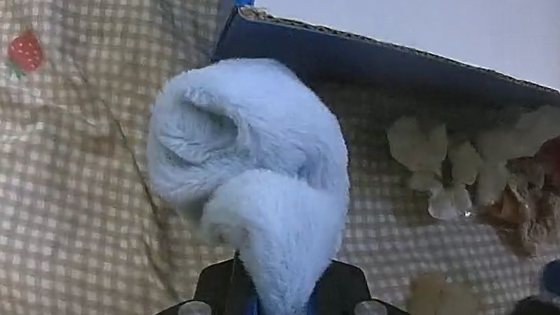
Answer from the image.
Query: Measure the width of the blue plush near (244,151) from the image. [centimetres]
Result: about 6.0cm
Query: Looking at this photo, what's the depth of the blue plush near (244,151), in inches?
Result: about 4.1in
